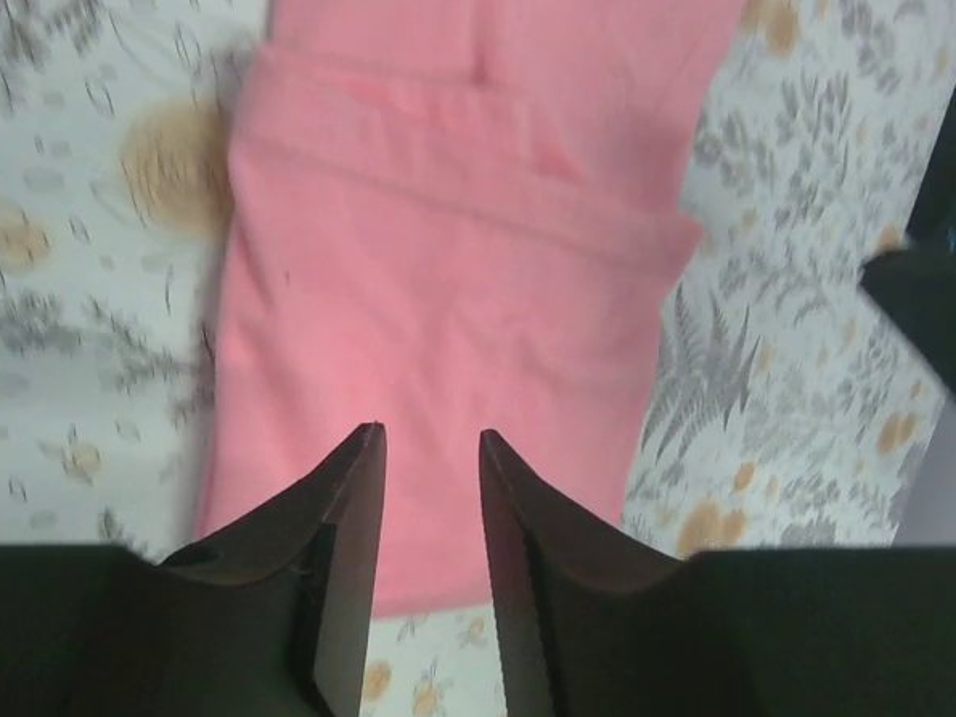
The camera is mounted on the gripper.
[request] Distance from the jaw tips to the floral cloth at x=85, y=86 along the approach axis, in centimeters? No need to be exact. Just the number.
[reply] 8
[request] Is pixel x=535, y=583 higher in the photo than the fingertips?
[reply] no
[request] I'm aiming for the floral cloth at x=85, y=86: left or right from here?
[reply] left
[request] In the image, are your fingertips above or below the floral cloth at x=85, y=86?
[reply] below
